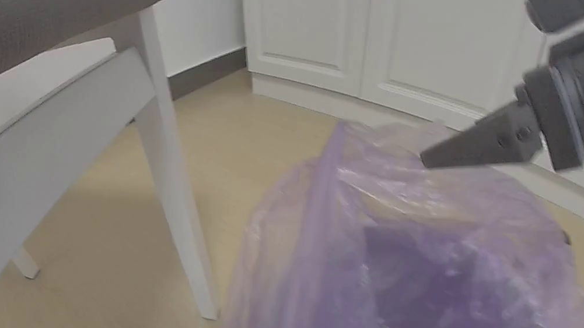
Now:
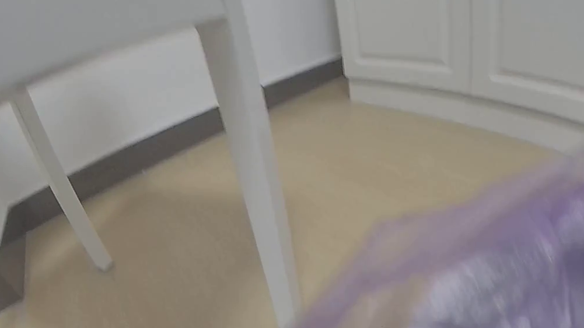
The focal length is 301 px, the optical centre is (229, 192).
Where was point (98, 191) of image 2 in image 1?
hidden
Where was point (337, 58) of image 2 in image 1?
[242, 49]
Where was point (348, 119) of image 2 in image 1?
[250, 113]
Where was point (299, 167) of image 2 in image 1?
[203, 165]
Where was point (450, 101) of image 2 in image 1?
[343, 101]
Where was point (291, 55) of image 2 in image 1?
[198, 47]
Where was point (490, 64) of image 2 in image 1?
[380, 72]
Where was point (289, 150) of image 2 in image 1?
[195, 146]
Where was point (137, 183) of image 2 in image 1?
hidden
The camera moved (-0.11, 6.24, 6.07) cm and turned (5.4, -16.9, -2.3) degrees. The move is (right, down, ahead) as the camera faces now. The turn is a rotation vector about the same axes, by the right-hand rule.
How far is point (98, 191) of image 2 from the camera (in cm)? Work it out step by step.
In image 1: hidden, so can't triangulate
Estimated depth ≈ 81.5 cm
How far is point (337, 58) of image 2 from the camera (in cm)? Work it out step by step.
In image 1: (242, 49)
Lens distortion: too large to triangulate
Estimated depth ≈ 114.0 cm
